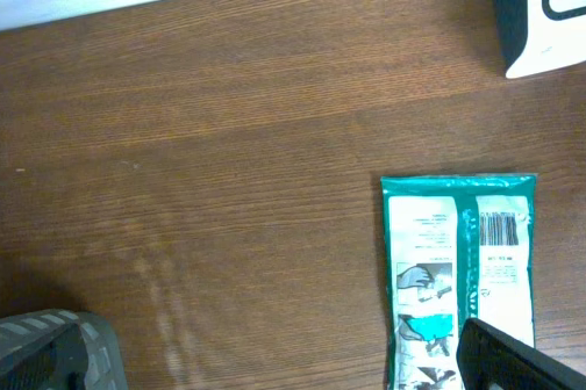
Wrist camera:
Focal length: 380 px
The depth of the barcode is 35 cm.
The breadth of the barcode is about 3 cm.
